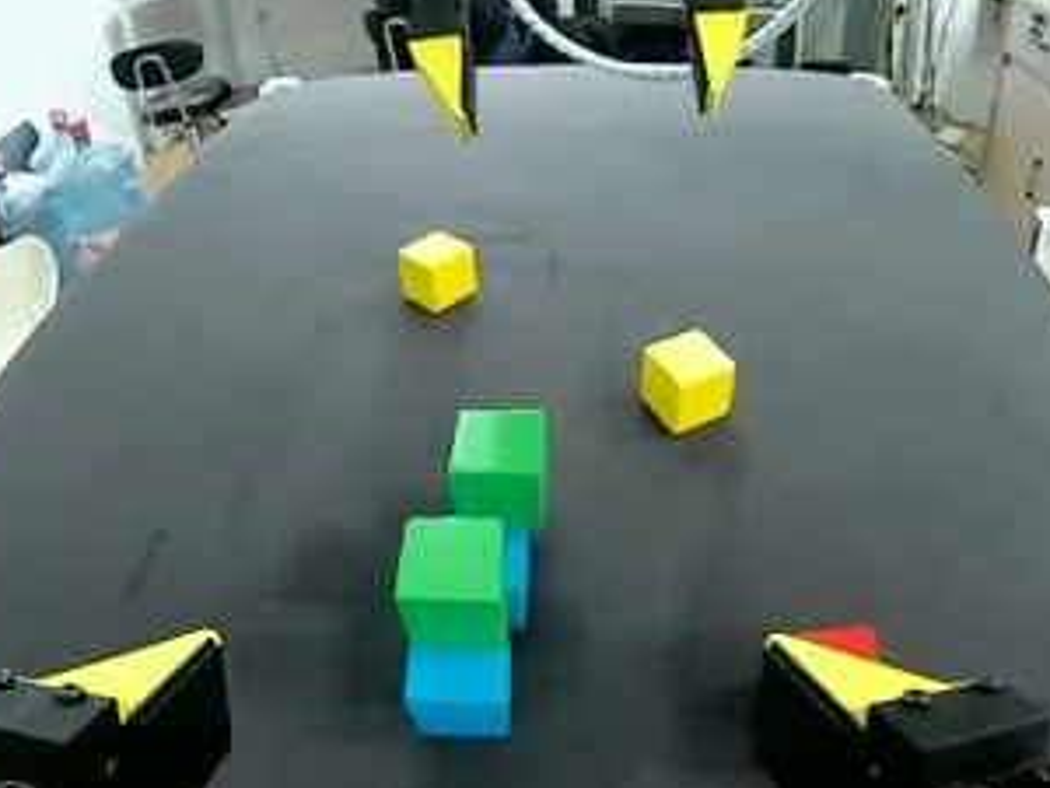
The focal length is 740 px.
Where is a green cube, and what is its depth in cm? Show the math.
Location: (498, 464)
Edge pixels: (449, 471), (547, 471)
Apparent size = 547 - 449 = 98 px
Physical size ≈ 3.2 cm
Depth = focal length · physical size / apparent size = 740 · 3.2 / 98 = 24.2 cm
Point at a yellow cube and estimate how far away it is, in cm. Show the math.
Location: (684, 369)
Edge pixels: (673, 336), (703, 426)
Apparent size = √((703 - 673)² + (426 - 336)²) = 95 px
Physical size ≈ 4.2 cm
Depth = focal length · physical size / apparent size = 740 · 4.2 / 95 = 32.7 cm
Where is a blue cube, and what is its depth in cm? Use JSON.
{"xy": [460, 684], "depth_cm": 21.0}
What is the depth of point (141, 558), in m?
0.291
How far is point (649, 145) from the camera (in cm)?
56.1
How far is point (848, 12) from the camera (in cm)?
241.7
